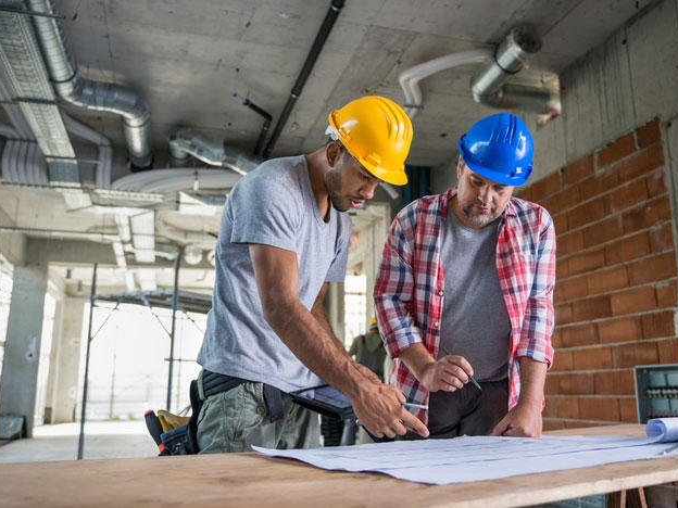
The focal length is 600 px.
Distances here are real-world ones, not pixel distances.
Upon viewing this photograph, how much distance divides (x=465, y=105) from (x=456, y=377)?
5.15 meters

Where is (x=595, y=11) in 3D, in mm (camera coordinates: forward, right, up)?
(4549, 1949, 1842)

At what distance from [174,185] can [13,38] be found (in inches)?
113

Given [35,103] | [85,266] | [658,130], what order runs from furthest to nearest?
[85,266] > [35,103] > [658,130]

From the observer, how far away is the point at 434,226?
1822 millimetres

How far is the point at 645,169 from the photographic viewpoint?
163 inches

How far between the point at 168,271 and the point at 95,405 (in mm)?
5339

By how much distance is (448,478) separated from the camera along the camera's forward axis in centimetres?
77

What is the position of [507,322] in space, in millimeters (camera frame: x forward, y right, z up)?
(1783, 502, -205)

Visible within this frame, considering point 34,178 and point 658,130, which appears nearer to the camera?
point 658,130

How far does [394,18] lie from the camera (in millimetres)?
4724

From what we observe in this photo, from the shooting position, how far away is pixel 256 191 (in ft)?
4.77

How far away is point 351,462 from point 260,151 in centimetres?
674

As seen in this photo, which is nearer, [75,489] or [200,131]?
[75,489]

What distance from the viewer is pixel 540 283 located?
180 centimetres

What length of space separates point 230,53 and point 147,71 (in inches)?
34.8

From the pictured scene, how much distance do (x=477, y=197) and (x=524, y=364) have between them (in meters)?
0.50

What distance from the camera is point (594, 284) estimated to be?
4.56 m

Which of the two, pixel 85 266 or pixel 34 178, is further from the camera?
pixel 85 266

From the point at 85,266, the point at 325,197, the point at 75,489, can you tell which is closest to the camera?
the point at 75,489

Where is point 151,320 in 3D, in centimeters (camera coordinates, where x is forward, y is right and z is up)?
(1771, -547, -195)

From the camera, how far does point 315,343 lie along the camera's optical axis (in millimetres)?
1285

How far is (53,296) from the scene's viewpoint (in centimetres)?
1591
